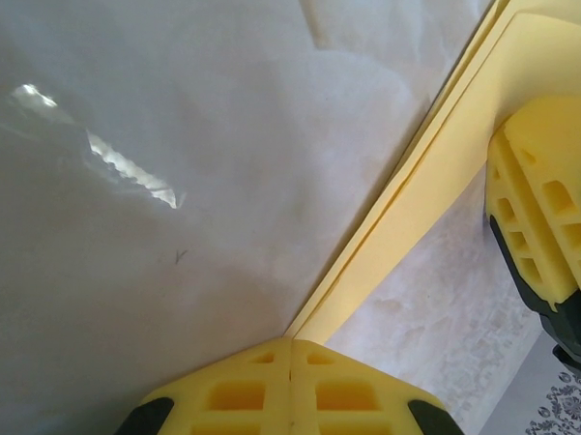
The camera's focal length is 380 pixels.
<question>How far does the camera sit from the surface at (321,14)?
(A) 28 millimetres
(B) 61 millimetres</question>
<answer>(B) 61 millimetres</answer>
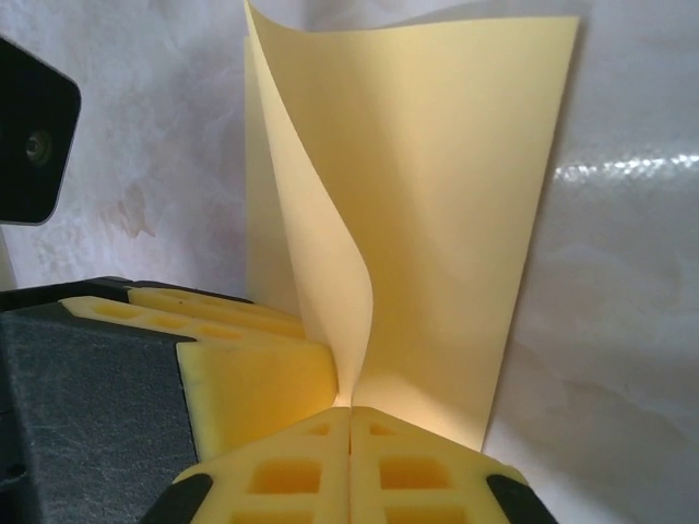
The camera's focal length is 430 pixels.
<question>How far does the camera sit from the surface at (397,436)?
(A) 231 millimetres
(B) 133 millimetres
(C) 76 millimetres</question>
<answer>(C) 76 millimetres</answer>
